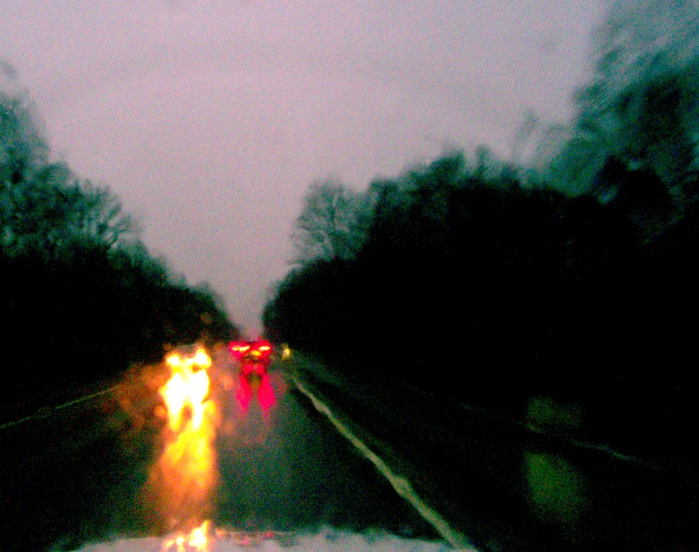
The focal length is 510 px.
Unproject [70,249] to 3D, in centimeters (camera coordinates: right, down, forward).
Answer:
(-1349, -143, 2346)

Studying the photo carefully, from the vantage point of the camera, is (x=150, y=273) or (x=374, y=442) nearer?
(x=374, y=442)

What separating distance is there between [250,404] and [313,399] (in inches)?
494

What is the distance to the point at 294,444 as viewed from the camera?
7192mm

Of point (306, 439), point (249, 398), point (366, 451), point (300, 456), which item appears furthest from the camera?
point (249, 398)

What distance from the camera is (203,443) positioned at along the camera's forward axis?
7.17 m

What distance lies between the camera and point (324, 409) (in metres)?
10.9

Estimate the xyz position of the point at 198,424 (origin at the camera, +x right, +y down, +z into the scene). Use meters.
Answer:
(-2.64, 2.59, 8.66)

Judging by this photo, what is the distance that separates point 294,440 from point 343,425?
152 cm

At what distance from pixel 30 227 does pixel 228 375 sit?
467 inches

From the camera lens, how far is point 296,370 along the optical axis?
990 inches

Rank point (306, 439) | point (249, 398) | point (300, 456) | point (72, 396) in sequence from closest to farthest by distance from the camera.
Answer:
1. point (300, 456)
2. point (306, 439)
3. point (72, 396)
4. point (249, 398)

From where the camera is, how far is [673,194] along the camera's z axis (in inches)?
488

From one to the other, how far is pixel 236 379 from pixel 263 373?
134cm

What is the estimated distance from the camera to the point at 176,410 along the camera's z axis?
35.4 feet

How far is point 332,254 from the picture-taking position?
49.1 meters

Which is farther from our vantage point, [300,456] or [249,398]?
[249,398]

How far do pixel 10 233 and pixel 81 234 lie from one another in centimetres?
449

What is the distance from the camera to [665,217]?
13.8 m

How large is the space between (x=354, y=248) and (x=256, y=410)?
17.3 m

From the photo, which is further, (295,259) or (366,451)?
(295,259)

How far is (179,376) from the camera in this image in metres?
26.6

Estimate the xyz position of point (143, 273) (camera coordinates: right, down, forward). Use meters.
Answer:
(-18.10, -0.37, 43.67)
